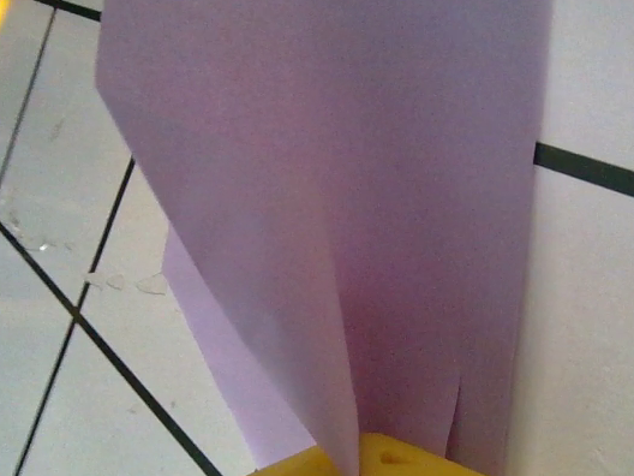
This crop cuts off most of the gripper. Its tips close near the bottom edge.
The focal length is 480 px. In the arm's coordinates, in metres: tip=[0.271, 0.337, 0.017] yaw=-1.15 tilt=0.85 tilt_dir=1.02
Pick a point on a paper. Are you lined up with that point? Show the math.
Paper: pixel (332, 144)
Going straight down, the gripper lands at: (372, 456)
Gap right in the image ≈ -0.006 m
Gap up in the image ≈ 0.070 m
Image right, in the arm's axes = (cos(yaw), sin(yaw)) = (cos(-1.15), sin(-1.15)) = (0.408, -0.913)
Image up, in the arm's axes = (-sin(yaw), cos(yaw)) = (0.913, 0.408)
Move = gap right * image right + gap up * image up = -0.006 * (0.408, -0.913) + 0.070 * (0.913, 0.408) = (0.061, 0.034) m
Target = tip + move = (0.271, 0.337) + (0.061, 0.034) = (0.332, 0.371) m
Distance to move = sqrt(0.061^2 + 0.034^2) = 0.070 m
Lined up (within 0.02 m)? 0.070 >= 0.02, so no
